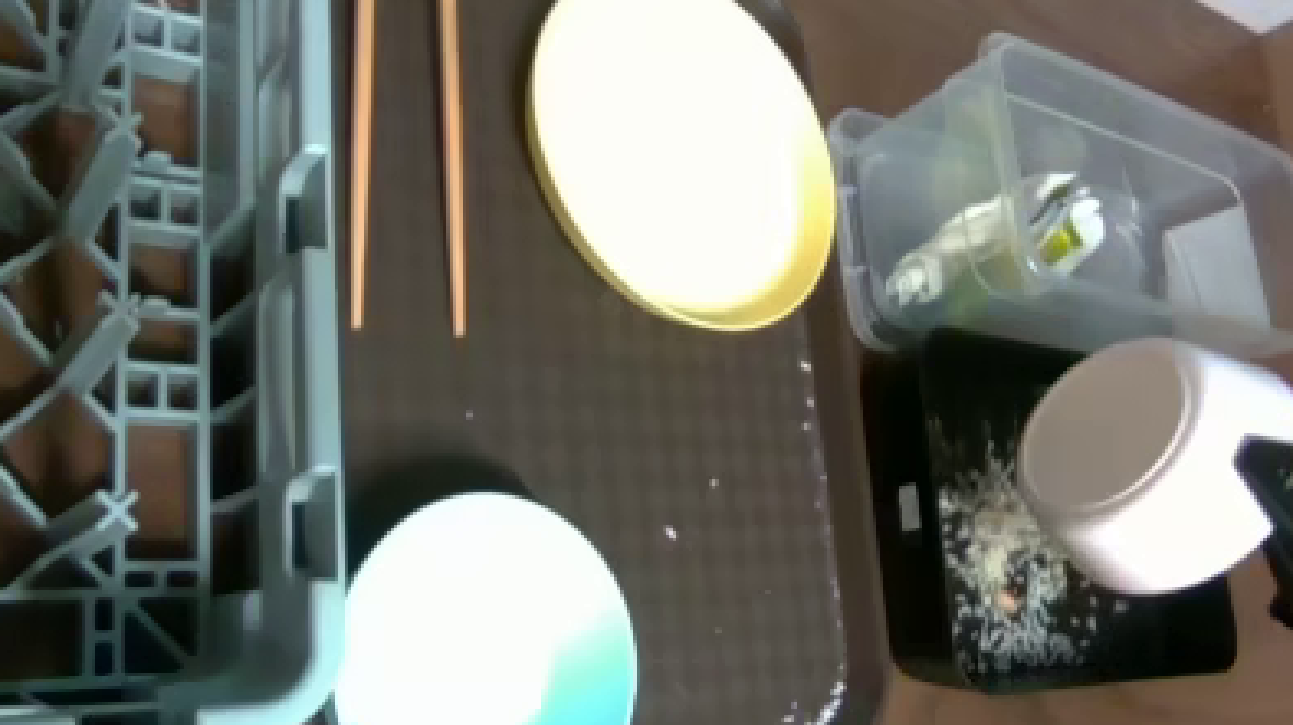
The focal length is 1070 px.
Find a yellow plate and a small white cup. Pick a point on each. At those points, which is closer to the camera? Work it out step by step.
Yellow plate: at (680, 159), depth ≈ 52.0 cm
Small white cup: at (1140, 421), depth ≈ 45.1 cm
Compare the depths: 45.1 < 52.0
Closer: small white cup
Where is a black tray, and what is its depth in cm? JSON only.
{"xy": [667, 428], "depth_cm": 48.7}
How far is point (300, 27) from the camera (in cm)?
31.8
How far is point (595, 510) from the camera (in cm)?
45.8
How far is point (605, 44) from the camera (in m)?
0.504
